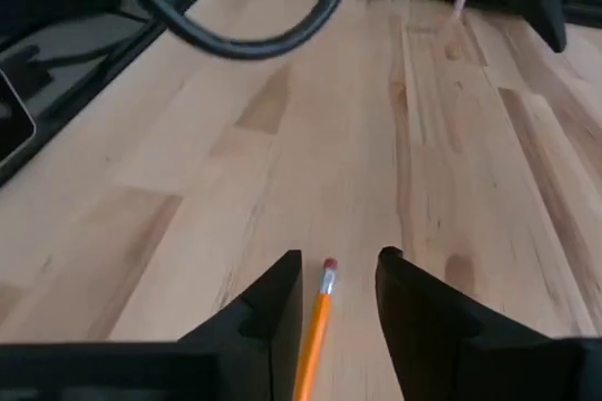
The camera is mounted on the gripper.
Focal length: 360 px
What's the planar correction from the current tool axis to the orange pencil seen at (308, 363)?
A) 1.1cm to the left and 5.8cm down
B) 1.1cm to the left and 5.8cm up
A

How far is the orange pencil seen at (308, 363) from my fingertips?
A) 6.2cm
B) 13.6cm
A

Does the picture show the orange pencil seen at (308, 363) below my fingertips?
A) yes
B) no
A

